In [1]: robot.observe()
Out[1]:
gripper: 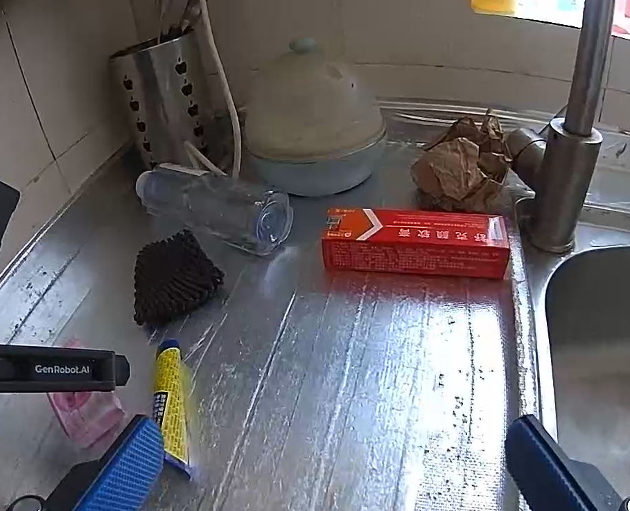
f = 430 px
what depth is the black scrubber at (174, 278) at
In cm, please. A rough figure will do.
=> About 32 cm.
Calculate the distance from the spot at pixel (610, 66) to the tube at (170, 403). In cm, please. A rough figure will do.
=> About 51 cm.
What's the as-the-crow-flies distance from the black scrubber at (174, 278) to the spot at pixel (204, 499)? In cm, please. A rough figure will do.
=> About 18 cm.
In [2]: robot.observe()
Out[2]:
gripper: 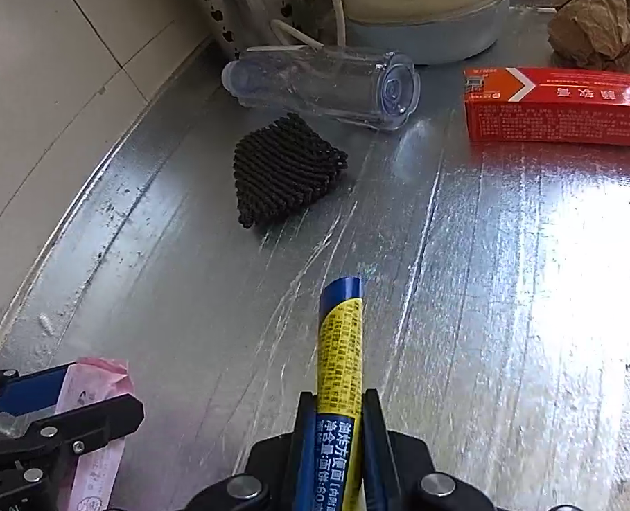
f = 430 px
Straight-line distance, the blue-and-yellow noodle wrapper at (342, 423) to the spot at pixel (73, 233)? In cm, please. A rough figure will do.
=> About 29 cm.
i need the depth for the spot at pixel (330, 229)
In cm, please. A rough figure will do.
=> About 24 cm.
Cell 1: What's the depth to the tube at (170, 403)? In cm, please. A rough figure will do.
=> About 23 cm.
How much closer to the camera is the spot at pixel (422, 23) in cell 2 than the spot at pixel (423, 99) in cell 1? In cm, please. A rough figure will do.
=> 18 cm.
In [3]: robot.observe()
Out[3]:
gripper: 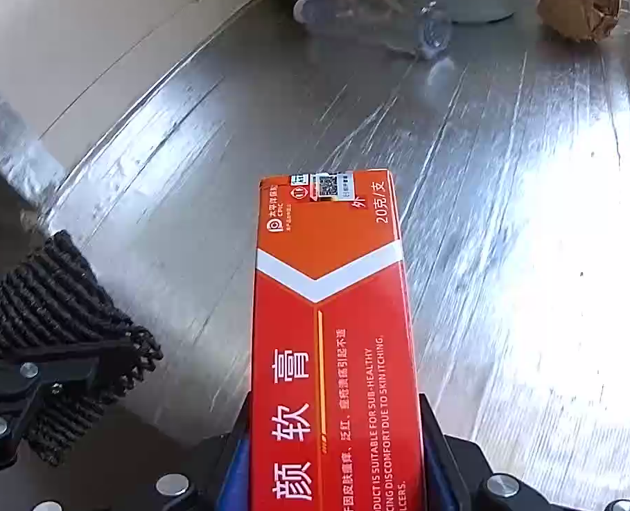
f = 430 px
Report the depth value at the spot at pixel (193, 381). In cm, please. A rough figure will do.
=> About 25 cm.
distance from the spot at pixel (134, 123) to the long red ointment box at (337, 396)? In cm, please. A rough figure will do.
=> About 36 cm.
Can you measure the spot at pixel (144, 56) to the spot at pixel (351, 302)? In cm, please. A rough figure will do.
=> About 37 cm.
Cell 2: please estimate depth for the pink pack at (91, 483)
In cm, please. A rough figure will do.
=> About 13 cm.
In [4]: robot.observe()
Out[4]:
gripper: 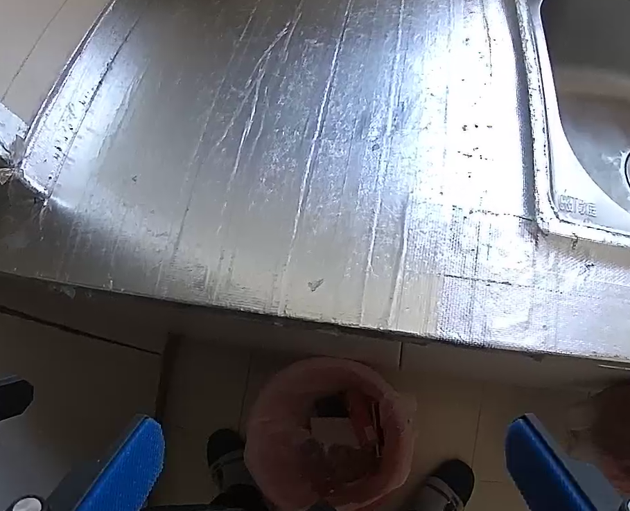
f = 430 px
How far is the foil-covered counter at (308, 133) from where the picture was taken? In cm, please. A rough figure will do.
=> About 33 cm.
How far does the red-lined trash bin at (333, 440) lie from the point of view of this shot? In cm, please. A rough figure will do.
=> About 88 cm.
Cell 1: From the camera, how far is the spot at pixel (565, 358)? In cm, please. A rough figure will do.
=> About 40 cm.
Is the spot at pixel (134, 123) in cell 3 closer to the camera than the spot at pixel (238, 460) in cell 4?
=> Yes.
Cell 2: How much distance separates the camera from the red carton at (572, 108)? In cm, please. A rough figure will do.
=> About 20 cm.
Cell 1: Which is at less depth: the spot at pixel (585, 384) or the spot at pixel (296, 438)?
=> The spot at pixel (296, 438).
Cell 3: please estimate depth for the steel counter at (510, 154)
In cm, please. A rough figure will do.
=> About 28 cm.
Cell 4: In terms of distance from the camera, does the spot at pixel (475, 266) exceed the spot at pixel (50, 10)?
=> No.
